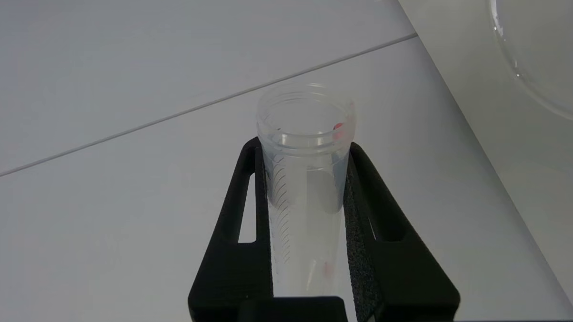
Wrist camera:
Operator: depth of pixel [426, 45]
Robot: About 38.0 centimeters
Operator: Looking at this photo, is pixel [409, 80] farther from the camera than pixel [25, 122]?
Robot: No
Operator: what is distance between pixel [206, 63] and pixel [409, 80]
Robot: About 26.7 centimeters
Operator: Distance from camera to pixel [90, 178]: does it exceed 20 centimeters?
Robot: Yes
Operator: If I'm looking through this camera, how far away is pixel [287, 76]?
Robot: About 39.9 centimeters
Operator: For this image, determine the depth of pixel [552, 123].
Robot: About 25.1 centimeters
